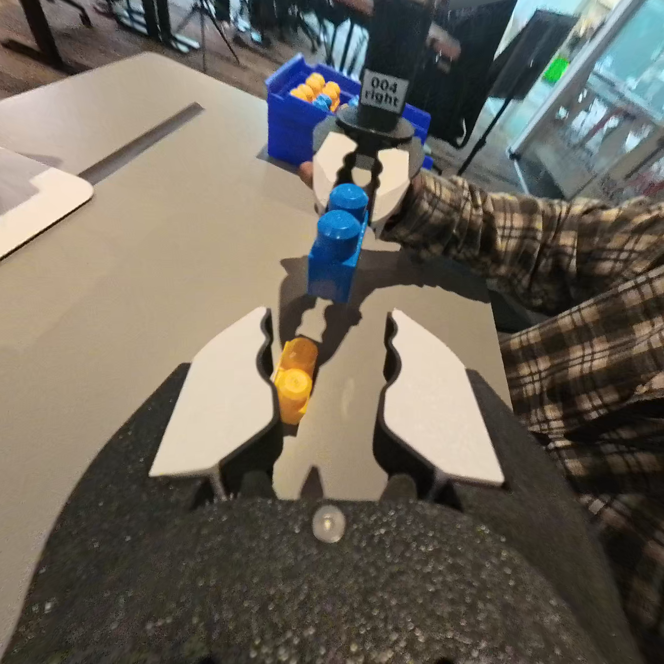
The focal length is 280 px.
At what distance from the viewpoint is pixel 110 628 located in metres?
0.038

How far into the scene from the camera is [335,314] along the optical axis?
1.141ft

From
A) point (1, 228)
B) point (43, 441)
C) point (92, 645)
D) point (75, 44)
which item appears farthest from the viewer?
point (75, 44)

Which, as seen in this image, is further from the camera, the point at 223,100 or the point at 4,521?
the point at 223,100

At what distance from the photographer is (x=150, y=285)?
0.293 m

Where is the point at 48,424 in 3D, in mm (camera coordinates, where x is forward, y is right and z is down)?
(207, -211, 69)

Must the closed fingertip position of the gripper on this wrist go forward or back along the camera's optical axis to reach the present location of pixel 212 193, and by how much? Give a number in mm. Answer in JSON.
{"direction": "forward", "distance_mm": 257}

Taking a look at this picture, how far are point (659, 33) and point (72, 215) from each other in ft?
13.957

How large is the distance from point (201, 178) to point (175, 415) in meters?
0.447

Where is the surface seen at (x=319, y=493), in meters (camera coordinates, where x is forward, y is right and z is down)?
(0.235, -0.011, 0.136)

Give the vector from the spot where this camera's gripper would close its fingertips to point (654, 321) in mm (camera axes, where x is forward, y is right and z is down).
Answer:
(157, 349, -2)

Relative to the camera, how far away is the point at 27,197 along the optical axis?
302 millimetres

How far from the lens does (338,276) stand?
0.617ft

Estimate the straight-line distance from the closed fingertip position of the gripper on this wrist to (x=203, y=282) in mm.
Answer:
229

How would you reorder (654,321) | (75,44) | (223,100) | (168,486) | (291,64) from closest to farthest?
(168,486) < (654,321) < (291,64) < (223,100) < (75,44)

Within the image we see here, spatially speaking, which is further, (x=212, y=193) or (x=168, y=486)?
(x=212, y=193)

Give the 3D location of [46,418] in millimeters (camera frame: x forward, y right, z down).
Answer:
(209, -214, 65)

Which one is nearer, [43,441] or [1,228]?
[43,441]

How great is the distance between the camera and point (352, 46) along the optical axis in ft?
11.635

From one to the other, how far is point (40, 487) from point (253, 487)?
234 mm

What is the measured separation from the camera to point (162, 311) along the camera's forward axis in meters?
0.282

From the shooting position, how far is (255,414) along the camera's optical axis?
74mm

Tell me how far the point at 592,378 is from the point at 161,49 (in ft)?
11.461

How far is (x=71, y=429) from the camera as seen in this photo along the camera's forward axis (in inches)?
8.26

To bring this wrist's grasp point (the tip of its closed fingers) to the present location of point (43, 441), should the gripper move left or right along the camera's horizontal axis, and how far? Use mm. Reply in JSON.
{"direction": "left", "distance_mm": 208}

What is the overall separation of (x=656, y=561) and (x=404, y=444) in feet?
1.123

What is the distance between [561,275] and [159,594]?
520 mm
